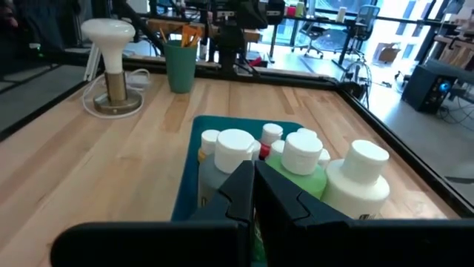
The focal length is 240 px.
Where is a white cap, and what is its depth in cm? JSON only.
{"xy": [304, 147], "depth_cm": 17.3}
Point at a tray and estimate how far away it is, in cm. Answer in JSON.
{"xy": [204, 122], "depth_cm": 40.3}
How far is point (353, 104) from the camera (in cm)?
69.0
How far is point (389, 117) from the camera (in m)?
2.855
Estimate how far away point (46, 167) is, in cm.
35.1
